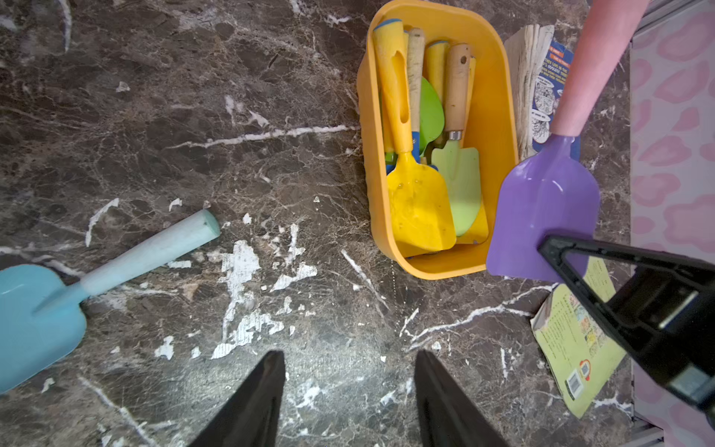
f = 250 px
**Question:** If x were measured leftward from the right edge, which of the pale handle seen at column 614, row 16 and the image centre would have the higher x, the object or the centre?
**Answer:** The centre.

**Question:** Going to the pale handle after the yellow shovel seen at column 423, row 225, would the gripper head right or left?
**Answer:** Right.

**Question:** Assuming the lens faces north, is the yellow shovel seen at column 423, row 225 west or east of the purple shovel seen at column 549, row 197?
**Answer:** West.

**Question:** Using a camera frame where z increases straight out from the lens, is the z value of the pale handle smaller than that of the yellow shovel seen at column 423, row 225?
**Answer:** Yes.

**Question:** Sorting items by how far they are from the camera, farthest first, does the yellow shovel seen at column 423, row 225 come after the pale handle?
**Answer:** No.

